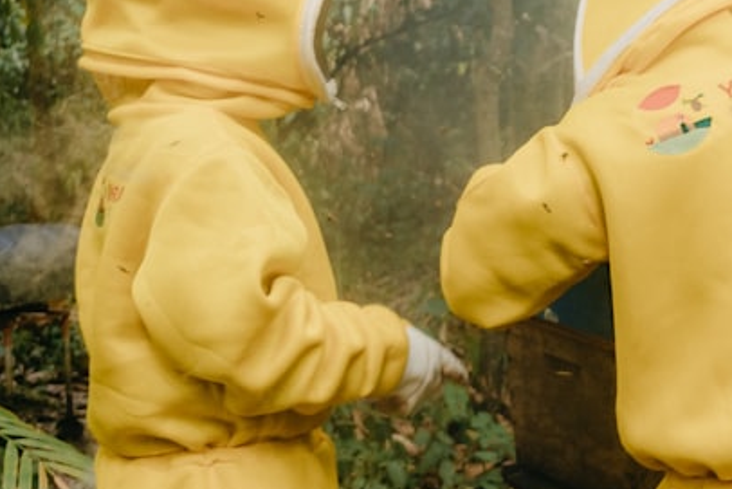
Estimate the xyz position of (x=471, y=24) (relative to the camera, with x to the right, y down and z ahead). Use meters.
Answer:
(0.34, -0.70, 4.91)

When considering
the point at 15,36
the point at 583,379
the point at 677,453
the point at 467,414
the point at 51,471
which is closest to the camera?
the point at 677,453

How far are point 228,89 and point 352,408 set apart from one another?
2.25 metres

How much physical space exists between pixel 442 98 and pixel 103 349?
280 cm

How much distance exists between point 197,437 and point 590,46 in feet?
2.94

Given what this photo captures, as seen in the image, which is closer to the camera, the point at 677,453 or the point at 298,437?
the point at 677,453

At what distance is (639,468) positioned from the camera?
2.40 m

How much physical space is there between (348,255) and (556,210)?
133 inches

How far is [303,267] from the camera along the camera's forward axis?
2600mm

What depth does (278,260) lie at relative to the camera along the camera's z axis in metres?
2.38

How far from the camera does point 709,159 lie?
2035 millimetres

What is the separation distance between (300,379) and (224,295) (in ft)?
0.62

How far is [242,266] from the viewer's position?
7.69 ft

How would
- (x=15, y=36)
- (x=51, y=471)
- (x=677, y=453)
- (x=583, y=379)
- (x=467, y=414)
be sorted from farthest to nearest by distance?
1. (x=15, y=36)
2. (x=467, y=414)
3. (x=51, y=471)
4. (x=583, y=379)
5. (x=677, y=453)

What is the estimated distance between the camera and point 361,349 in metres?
2.48

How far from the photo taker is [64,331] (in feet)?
20.5

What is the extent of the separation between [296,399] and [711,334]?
0.69 metres

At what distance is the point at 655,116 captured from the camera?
2.07m

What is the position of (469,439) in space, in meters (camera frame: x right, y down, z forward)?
(0.34, 0.63, 4.95)

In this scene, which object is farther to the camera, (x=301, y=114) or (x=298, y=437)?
(x=301, y=114)

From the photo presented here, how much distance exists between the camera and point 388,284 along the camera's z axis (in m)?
5.47

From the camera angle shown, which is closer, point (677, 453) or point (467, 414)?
point (677, 453)

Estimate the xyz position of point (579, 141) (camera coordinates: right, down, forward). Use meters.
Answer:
(0.30, -0.14, 2.11)
